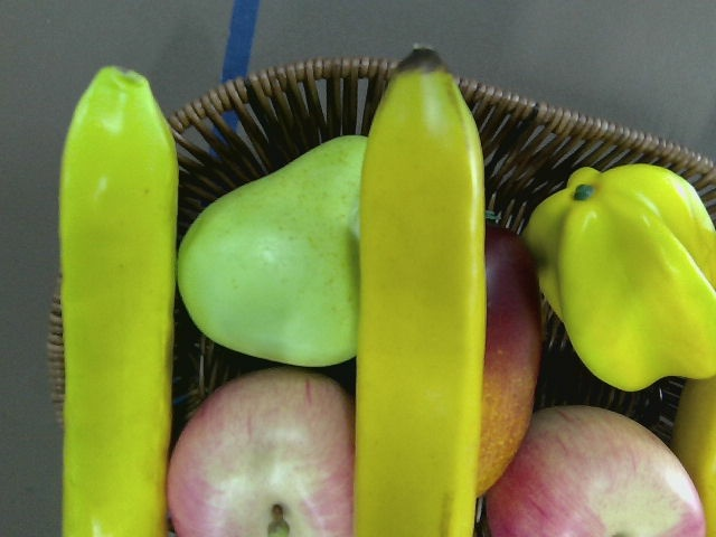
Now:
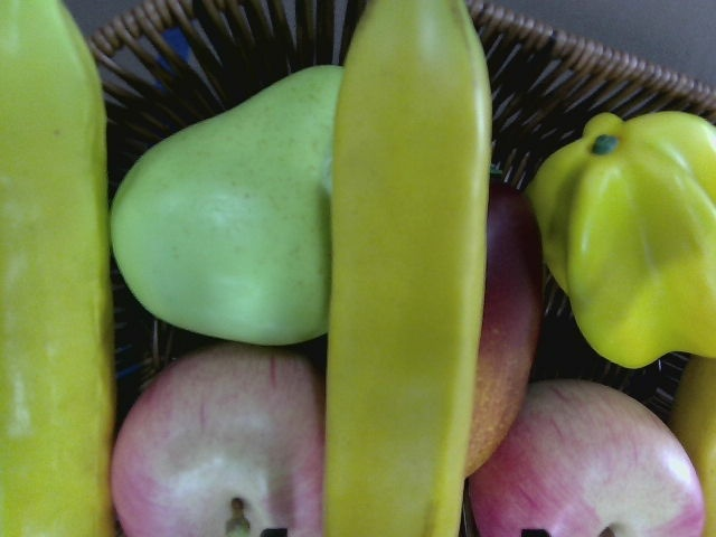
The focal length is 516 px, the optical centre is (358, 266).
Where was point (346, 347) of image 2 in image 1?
[373, 358]
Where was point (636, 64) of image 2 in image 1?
[607, 127]
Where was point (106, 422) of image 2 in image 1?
[165, 436]
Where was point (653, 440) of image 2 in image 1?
[650, 452]
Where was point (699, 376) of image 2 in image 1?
[692, 398]
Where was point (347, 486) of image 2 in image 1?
[375, 482]
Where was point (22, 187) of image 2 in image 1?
[117, 233]
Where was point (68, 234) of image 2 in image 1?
[148, 271]
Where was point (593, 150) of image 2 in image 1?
[575, 197]
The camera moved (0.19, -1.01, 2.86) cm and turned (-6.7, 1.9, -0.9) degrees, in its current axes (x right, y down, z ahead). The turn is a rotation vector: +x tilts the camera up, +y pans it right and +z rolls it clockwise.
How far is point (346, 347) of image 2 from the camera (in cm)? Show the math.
Match in image 1: (373, 358)
Lens distortion: small
Corrected for the turn = (373, 358) rotated by (6.7, -1.9, 0.9) degrees = (355, 297)
Shift in y = 297 − 347 = -50 px
Pixels from centre = 297 − 266 = 31 px
Depth = (focal length × move down − pixels from centre × move ahead) / shift = (516 × (-1.01) − 31 × 2.86) / (-50) = (-521.16 − 88.66) / (-50) = -609.82 / (-50) = 12.2 cm
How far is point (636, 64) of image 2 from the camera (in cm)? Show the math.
Match in image 1: (607, 127)
Lens distortion: small
Corrected for the turn = (607, 127) rotated by (6.7, -1.9, 0.9) degrees = (598, 67)
Shift in x = 598 − 636 = -38 px
Pixels from centre = 598 − 358 = 240 px
Depth = (focal length × move right − pixels from centre × move ahead) / shift = (516 × 0.19 − 240 × 2.86) / (-38) = (98.04 − 686.4) / (-38) = -588.36 / (-38) = 15.5 cm
